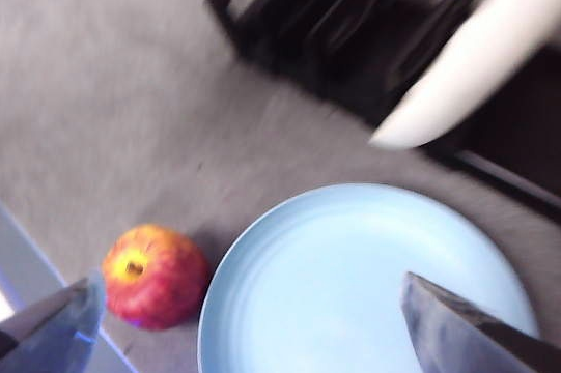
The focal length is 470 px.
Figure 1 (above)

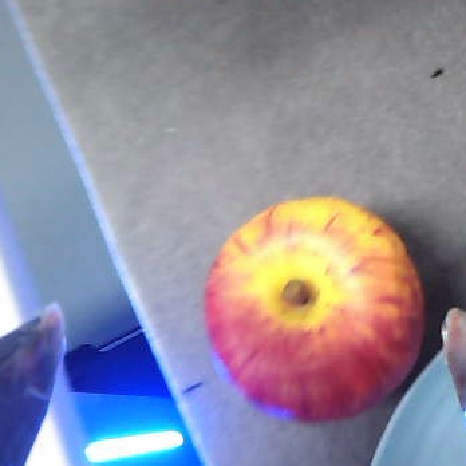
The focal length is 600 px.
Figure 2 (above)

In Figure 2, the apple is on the right.
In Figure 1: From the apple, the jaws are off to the right as seen in the photo.
